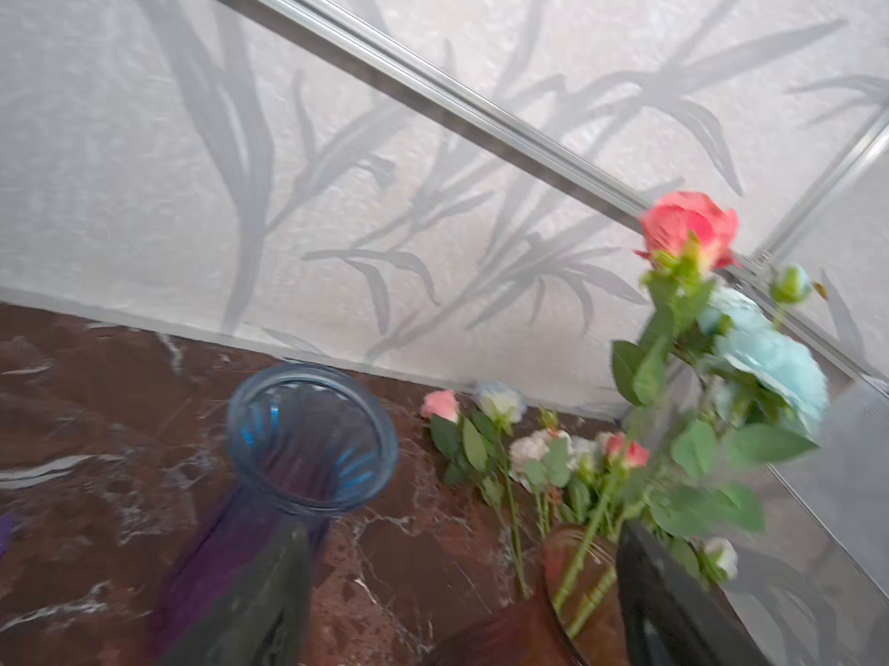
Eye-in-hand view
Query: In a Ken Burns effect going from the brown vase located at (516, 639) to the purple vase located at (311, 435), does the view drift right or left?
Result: Left.
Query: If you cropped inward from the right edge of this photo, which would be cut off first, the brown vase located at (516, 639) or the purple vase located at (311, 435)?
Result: The brown vase.
